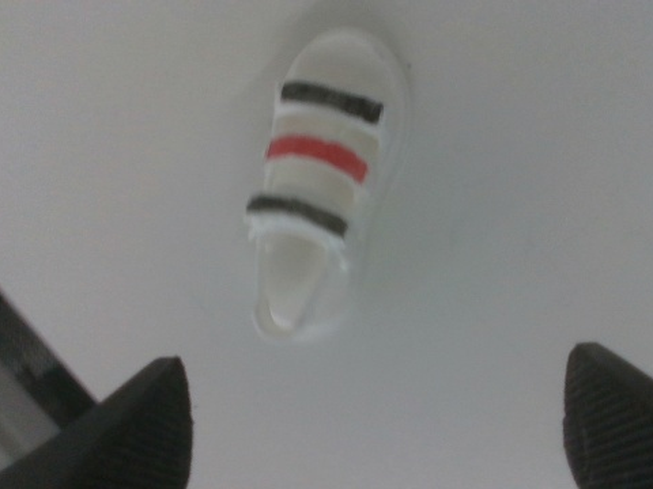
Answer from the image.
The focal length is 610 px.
What distance is the surface at (399, 306) from the camera at, in inches? Reply in plain English. Answer: The surface at (399, 306) appears at a camera distance of 10.6 inches.
Camera-to-surface at (61, 230) range, in inches? Reply in plain English. Answer: The surface at (61, 230) lies at roughly 12.4 inches from the camera.
Which is at less depth: the surface at (574, 250) or the surface at (212, 249)? Reply in plain English. Answer: Between the surface at (574, 250) and the surface at (212, 249), the one more in the foreground is the surface at (574, 250).
Let me know the depth of the surface at (138, 21). Report lengths in inches. Reply in plain English. Answer: The depth of the surface at (138, 21) is 11.2 inches.
i need the depth for the surface at (253, 359)
Report lengths in inches. Reply in plain English. Answer: In camera coordinates, the surface at (253, 359) has a depth of 11.6 inches.
What's the distance to the surface at (547, 69) from the camera position, in inches? Reply in plain English. Answer: The z-distance from the camera to the surface at (547, 69) is 9.3 inches.
